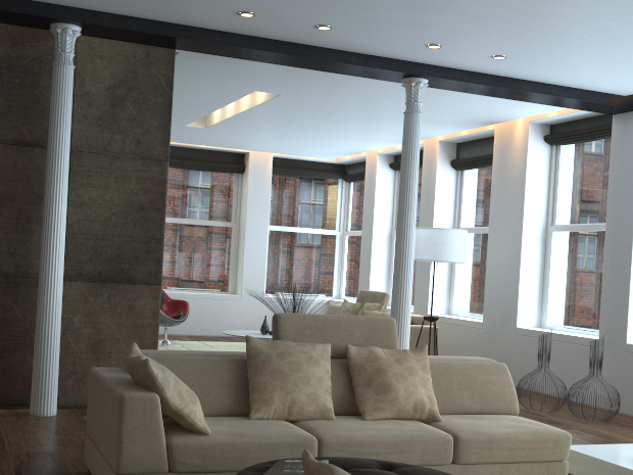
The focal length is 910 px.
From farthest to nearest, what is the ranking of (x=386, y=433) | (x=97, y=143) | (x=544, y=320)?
1. (x=544, y=320)
2. (x=97, y=143)
3. (x=386, y=433)

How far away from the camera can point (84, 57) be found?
7089 mm

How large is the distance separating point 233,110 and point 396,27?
4786 mm

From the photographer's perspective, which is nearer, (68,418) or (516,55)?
(68,418)

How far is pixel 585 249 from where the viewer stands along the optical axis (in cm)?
972

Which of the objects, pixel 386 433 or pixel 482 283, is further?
pixel 482 283

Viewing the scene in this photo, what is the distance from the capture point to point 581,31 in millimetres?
6446

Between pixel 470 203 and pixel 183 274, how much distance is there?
5.04m

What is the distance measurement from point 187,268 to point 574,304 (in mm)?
6881

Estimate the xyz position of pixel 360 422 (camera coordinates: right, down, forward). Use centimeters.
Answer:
(24, 101, 491)

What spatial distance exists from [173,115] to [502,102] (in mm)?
4291

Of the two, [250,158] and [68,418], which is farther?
[250,158]

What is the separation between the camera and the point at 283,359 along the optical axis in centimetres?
495

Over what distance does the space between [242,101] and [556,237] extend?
398 cm

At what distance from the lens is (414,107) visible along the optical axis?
7.86 metres

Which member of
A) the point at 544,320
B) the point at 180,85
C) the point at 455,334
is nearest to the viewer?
the point at 180,85

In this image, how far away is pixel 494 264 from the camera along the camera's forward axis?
1070 cm

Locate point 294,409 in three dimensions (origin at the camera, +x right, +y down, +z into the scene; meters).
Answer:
(-0.12, 0.93, 4.85)

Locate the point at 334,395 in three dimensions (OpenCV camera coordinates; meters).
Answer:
(0.10, 0.90, 5.13)

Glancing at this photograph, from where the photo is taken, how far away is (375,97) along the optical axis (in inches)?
370

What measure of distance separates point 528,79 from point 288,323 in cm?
400

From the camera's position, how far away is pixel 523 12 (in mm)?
6092

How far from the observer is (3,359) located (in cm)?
684
